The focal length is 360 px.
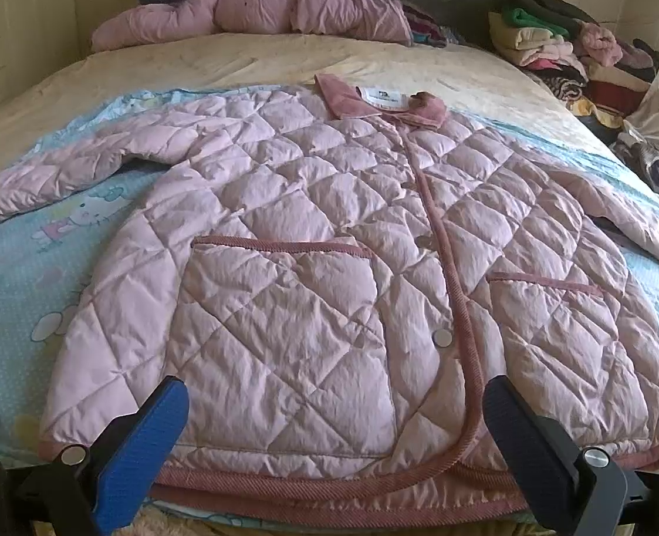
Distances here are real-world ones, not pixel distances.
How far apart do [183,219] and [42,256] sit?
177mm

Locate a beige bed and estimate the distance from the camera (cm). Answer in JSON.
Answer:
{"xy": [246, 61], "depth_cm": 85.5}

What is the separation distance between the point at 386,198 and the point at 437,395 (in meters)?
0.206

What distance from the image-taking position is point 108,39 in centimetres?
106.2

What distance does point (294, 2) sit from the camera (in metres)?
1.123

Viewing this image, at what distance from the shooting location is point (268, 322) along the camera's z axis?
8.94 inches

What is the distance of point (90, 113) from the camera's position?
0.583 m

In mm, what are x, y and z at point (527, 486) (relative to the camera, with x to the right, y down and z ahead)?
(50, 55, 69)

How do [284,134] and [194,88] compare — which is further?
[194,88]

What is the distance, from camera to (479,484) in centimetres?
17.7

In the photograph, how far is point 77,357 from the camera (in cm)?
18.7

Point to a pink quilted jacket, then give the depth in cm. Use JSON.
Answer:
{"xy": [323, 260], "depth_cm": 26.7}

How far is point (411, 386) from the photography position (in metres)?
0.216

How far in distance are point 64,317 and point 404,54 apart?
1251 mm

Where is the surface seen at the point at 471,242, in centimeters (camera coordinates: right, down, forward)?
(12.9, -2.4, 31.2)

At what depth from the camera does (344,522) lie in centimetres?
17.0

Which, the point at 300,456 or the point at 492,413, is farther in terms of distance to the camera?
the point at 300,456

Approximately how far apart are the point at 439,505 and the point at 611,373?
0.175 meters

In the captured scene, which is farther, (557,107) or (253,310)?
(557,107)
